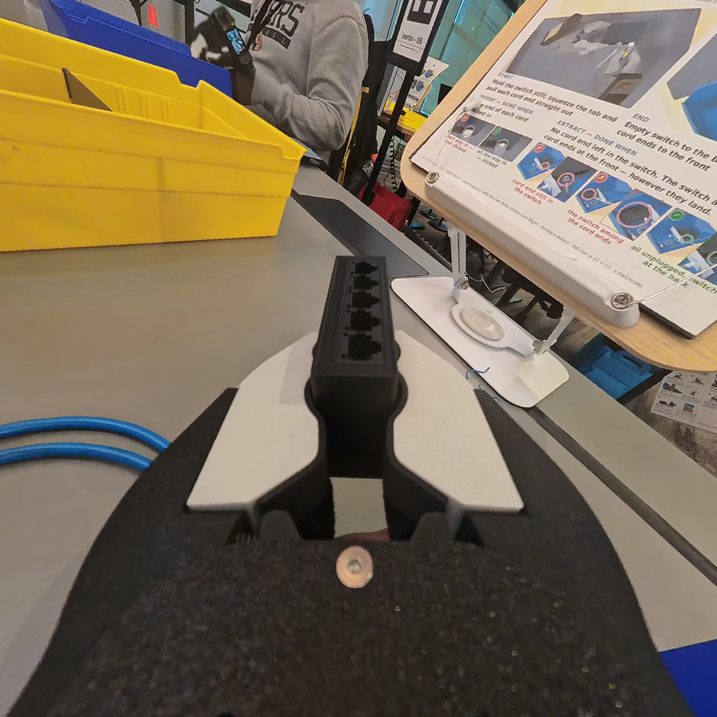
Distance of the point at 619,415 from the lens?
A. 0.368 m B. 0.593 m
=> A
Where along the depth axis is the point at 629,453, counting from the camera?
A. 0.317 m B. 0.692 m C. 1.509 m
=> A
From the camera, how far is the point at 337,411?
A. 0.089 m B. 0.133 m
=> A
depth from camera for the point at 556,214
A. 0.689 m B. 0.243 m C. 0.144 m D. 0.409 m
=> B
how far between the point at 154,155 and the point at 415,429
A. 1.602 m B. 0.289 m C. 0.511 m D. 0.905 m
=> B
